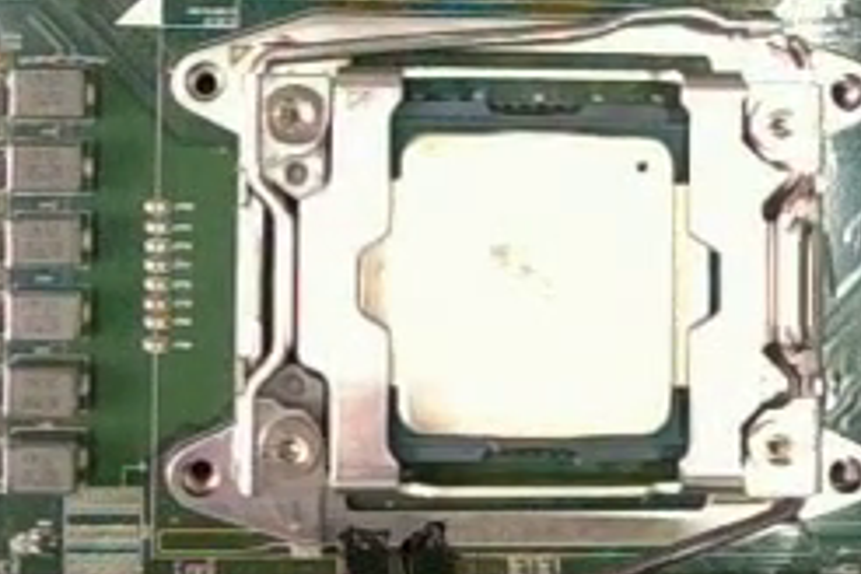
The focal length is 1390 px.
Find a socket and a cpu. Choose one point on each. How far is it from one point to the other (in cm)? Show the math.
Socket: pixel (267, 313), depth ≈ 20.0 cm
Cpu: pixel (540, 278), depth ≈ 19.7 cm
Gap in the image plane ≈ 3.9 cm
Depth gap = 20.0 - 19.7 = 0.3 cm
Distance = √(gap in the image plane² + depth gap²) = √(3.9² + 0.3²) = 3.9 cm
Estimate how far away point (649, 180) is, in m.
0.198
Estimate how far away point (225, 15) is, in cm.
20.3
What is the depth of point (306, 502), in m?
0.199
